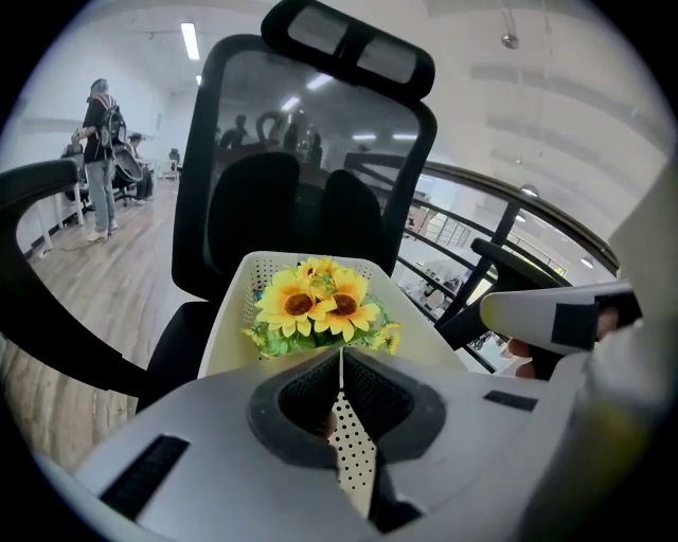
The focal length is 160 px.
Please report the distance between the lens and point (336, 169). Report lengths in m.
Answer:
About 0.269 m.
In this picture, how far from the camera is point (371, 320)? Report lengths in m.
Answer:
It's about 0.177 m away.
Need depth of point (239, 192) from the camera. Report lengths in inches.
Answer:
Roughly 8.6 in.
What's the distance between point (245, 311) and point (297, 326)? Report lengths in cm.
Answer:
I'd say 9.1 cm.
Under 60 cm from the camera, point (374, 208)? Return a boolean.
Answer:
True
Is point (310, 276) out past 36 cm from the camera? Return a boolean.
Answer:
False
